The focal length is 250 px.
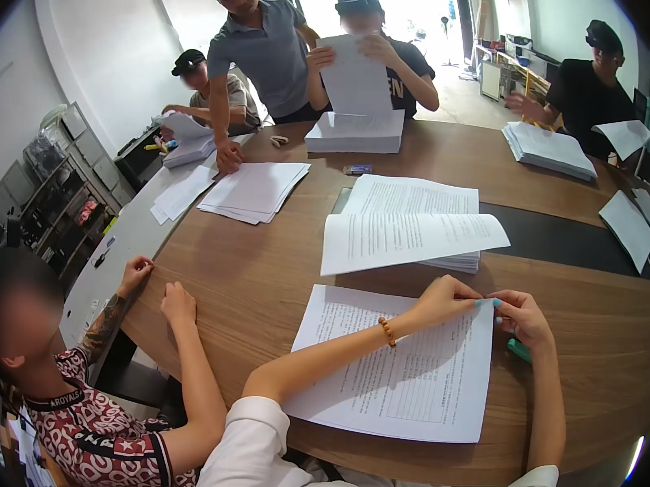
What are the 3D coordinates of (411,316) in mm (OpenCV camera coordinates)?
(110, 92, 296)

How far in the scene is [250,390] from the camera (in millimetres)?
271

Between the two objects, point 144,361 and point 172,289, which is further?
point 144,361

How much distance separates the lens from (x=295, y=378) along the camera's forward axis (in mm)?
280

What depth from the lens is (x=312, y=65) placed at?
667mm

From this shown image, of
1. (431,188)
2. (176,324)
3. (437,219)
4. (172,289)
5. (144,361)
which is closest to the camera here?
(437,219)

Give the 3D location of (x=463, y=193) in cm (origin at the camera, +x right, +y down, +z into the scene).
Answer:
(32.5, -11.8, 51.6)

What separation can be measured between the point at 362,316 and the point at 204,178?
31.36 inches

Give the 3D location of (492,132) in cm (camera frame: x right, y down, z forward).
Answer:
(60.6, -40.0, 69.1)

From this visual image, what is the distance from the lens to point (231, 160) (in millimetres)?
825

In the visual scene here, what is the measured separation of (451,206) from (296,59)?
3.151 ft

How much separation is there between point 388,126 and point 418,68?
11.79 inches

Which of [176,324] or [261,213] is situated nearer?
[176,324]

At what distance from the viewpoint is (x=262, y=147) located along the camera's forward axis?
2.971ft

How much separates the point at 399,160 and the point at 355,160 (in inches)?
5.08

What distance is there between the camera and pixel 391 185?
0.57 meters

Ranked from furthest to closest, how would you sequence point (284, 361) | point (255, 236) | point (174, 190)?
1. point (174, 190)
2. point (255, 236)
3. point (284, 361)

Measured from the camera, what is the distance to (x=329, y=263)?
403 millimetres

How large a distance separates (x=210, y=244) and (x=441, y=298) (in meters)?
0.57

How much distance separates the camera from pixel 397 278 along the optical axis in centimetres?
44.1

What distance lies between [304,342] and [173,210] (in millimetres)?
718

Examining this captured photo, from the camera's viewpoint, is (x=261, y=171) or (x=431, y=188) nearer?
(x=431, y=188)

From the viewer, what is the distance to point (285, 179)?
708mm
